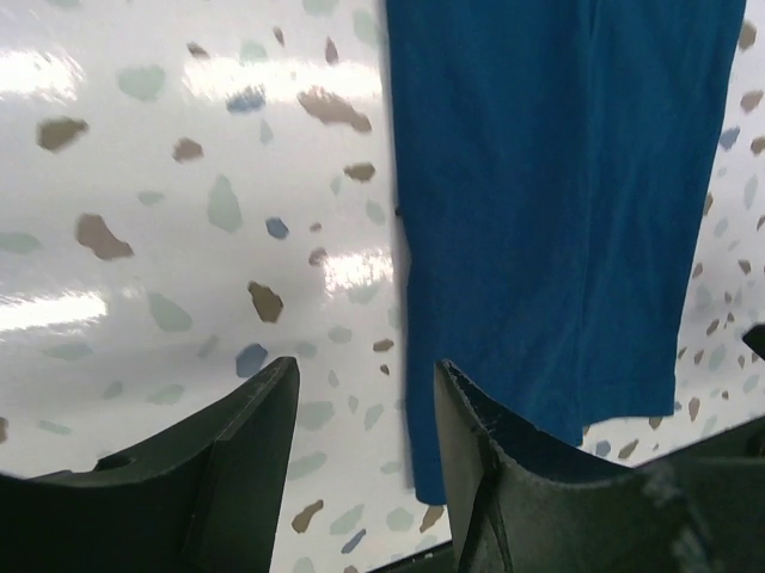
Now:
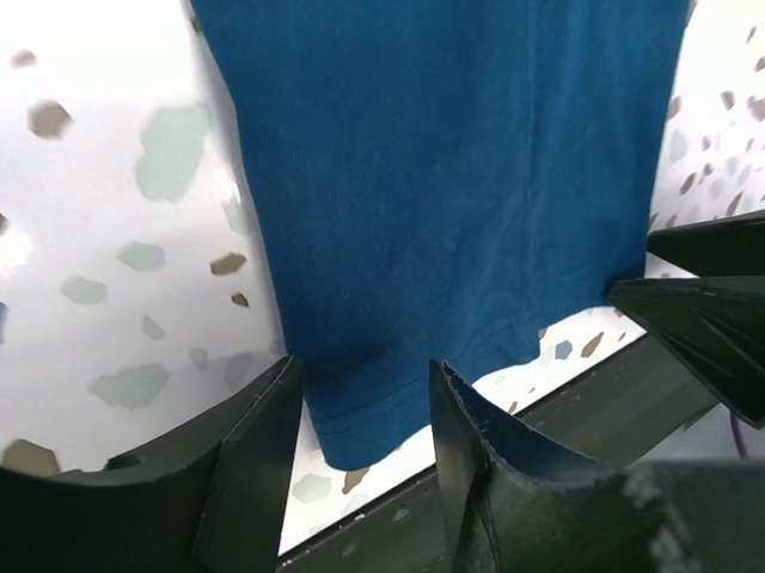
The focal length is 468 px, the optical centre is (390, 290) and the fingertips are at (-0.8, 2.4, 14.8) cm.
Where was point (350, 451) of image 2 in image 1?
[434, 493]
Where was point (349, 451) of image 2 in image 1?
[433, 493]
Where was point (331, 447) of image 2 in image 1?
[420, 483]
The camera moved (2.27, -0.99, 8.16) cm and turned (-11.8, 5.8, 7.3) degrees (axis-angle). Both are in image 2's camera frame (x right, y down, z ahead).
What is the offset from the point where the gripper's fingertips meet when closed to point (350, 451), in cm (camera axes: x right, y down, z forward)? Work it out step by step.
In image 1: (434, 493)
Lens distortion: small
With the camera's turn undone = (434, 493) rotated by (11.8, -5.8, -7.3) degrees = (403, 382)
Shift in y = 382 - 451 = -69 px
Pixels from centre = 382 - 290 = 92 px
Depth = (focal length × move down - pixels from centre × move ahead) / shift = (468 × (-0.99) - 92 × 8.16) / (-69) = (-463.32 - 750.72) / (-69) = -1214.04 / (-69) = 17.6 cm
Right of the camera = (x - centre x) × depth / focal length = (350 - 390) × 17.6 / 468 = -1.5 cm
Down from the camera = (y - centre y) × depth / focal length = (451 - 290) × 17.6 / 468 = 6.1 cm
Offset = (right, down, depth) - fingertips = (-1.5, 6.1, 17.6) - (-0.8, 2.4, 14.8) = (-0.7, 3.7, 2.8) cm
Between the fingers? no
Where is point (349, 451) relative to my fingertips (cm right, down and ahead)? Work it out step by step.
In image 1: (433, 493)
Lens distortion: small
With the camera's turn undone = (433, 493) rotated by (11.8, -5.8, -7.3) degrees = (402, 382)
Shift in y = 382 - 451 = -69 px
Pixels from centre = 382 - 290 = 92 px
Depth = (focal length × move down - pixels from centre × move ahead) / shift = (468 × (-0.99) - 92 × 8.16) / (-69) = (-463.32 - 750.72) / (-69) = -1214.04 / (-69) = 17.6 cm
Right of the camera = (x - centre x) × depth / focal length = (349 - 390) × 17.6 / 468 = -1.5 cm
Down from the camera = (y - centre y) × depth / focal length = (451 - 290) × 17.6 / 468 = 6.1 cm
Offset = (right, down, depth) - fingertips = (-1.5, 6.1, 17.6) - (-0.8, 2.4, 14.8) = (-0.7, 3.7, 2.8) cm
Between the fingers? no
